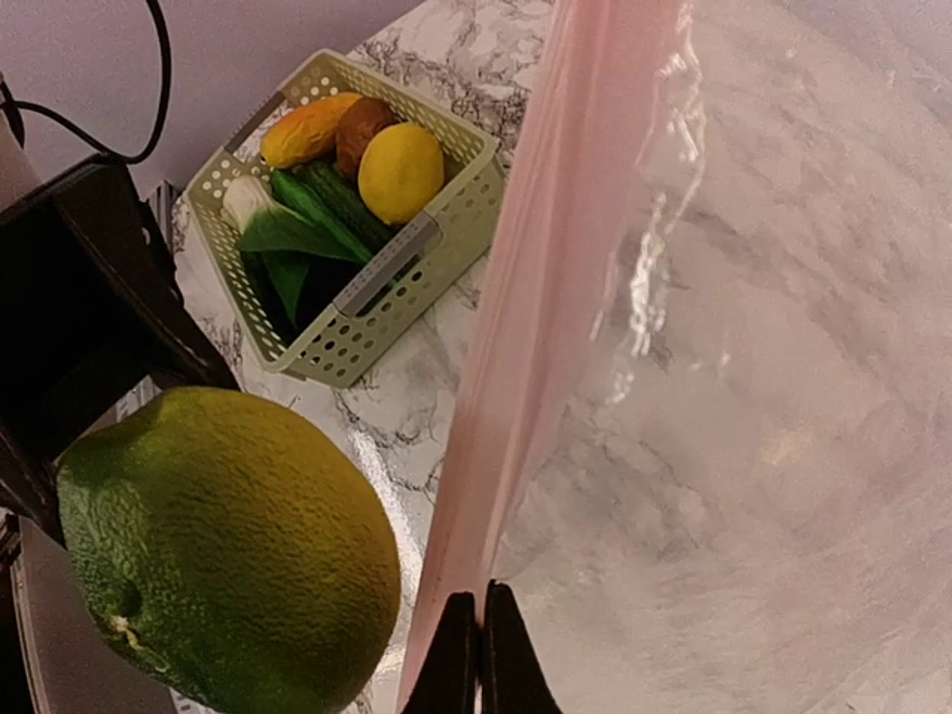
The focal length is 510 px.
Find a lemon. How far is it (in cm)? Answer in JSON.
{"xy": [402, 167], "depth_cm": 36.9}
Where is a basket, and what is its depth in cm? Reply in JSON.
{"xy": [435, 249], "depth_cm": 33.3}
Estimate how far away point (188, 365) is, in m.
0.09
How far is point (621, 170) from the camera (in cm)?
35.3
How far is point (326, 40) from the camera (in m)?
0.60
